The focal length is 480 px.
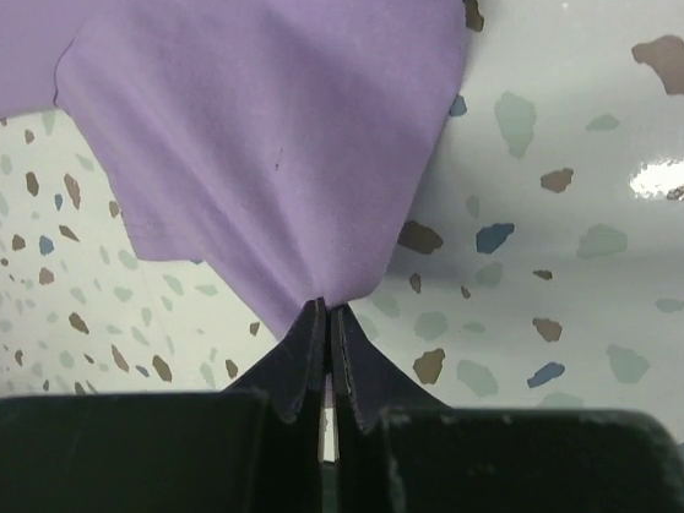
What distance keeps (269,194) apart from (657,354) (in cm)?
14.9

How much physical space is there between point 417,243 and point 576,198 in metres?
0.058

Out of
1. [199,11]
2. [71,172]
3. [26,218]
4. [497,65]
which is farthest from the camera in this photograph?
[26,218]

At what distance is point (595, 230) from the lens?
0.519 feet

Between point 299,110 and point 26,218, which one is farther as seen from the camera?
point 26,218

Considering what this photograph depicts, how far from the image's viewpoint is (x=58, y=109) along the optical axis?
0.835 ft

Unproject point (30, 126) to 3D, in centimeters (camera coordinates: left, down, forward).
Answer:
(18.1, -7.5, 27.3)

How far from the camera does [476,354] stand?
19.5 cm

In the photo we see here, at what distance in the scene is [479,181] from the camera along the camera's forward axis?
0.556 ft

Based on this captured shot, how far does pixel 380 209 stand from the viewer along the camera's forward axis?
178mm

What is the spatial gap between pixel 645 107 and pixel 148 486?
160 millimetres

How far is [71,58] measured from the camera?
21.0cm

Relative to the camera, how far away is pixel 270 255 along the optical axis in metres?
0.198

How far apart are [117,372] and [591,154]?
12.25 inches

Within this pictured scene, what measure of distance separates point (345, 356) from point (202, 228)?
126 millimetres

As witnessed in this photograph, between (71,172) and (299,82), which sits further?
(71,172)

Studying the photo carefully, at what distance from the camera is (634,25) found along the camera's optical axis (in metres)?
0.134

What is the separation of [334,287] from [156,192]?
10.9cm

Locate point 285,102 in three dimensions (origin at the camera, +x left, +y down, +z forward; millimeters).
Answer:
(21, -57, 176)

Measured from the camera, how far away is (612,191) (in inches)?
5.98

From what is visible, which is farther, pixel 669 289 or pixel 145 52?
pixel 145 52

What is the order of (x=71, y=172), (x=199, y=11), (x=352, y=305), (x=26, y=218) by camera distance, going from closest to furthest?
(x=199, y=11) → (x=352, y=305) → (x=71, y=172) → (x=26, y=218)

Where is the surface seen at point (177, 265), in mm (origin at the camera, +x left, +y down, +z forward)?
(89, 5, 258)
